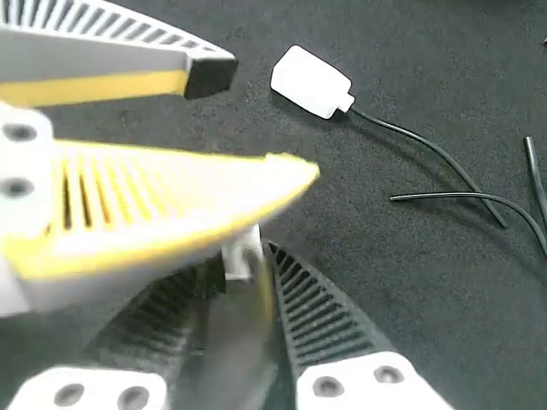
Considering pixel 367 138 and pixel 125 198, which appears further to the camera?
pixel 367 138

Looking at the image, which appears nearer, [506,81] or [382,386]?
[382,386]

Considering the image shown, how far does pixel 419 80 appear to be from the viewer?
0.298 metres

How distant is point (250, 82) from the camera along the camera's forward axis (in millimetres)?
288

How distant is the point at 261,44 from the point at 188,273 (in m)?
0.241

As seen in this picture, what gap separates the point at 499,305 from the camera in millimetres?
229

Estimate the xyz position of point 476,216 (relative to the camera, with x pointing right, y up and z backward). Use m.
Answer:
(0.134, -0.011, -0.252)

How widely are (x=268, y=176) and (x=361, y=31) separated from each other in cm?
26.8

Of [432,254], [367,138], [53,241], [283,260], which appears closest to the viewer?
[53,241]

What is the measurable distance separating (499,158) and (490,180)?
0.80 inches

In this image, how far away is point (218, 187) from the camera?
86 mm

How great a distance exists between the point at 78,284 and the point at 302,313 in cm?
5.3

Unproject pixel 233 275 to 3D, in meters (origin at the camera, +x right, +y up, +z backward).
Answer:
(-0.011, -0.024, -0.122)

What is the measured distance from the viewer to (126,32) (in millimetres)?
100

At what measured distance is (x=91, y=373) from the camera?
0.248 ft

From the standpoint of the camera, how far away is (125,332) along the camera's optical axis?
0.089 m

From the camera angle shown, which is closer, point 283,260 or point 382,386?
point 382,386

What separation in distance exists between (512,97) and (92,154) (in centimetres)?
31.5

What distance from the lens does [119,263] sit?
0.070 m

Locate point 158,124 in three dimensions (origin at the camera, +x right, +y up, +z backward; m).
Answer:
(-0.076, 0.052, -0.268)

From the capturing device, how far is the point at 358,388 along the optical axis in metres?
0.075

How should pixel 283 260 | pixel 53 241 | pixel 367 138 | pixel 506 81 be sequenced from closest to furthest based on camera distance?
pixel 53 241 → pixel 283 260 → pixel 367 138 → pixel 506 81
